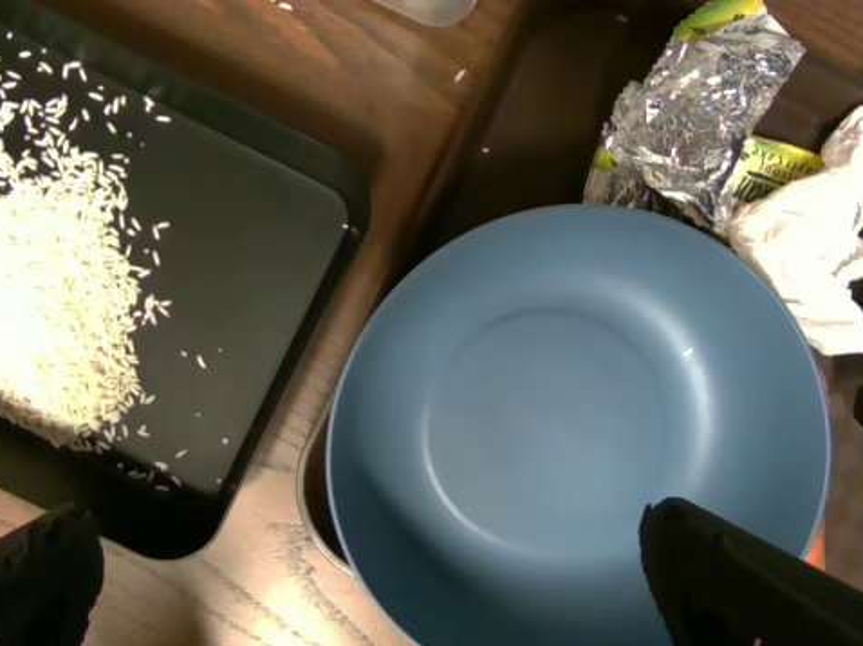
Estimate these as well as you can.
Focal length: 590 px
**Question:** Need to align with the black tray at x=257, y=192: what's my horizontal and vertical correction? [millimeters] Answer in a sentence.
**Answer:** To aim the arm at the black tray, jog it 51 millimetres to the left and 9 millimetres up.

**Question:** Estimate how much forward motion is left before the fingertips draw even with the black tray. [millimeters] Answer in a sentence.
**Answer:** Counting only the direction the gripper points, the black tray is ahead of the jaw tips by 200 millimetres.

**Question:** The round dark blue plate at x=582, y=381, left or right of the fingertips, and how much? [millimeters] Answer in a sentence.
**Answer:** In the left-right direction, the round dark blue plate is displaced from the claw by 102 millimetres to the right.

